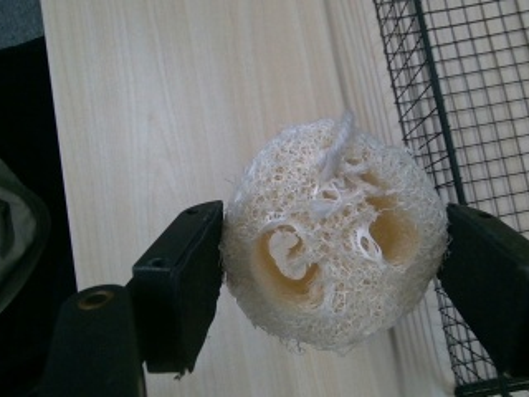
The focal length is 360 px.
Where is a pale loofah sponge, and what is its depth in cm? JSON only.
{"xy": [333, 247], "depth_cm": 8.0}
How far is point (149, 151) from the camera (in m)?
0.26
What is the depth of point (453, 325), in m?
0.24
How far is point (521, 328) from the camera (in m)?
0.07
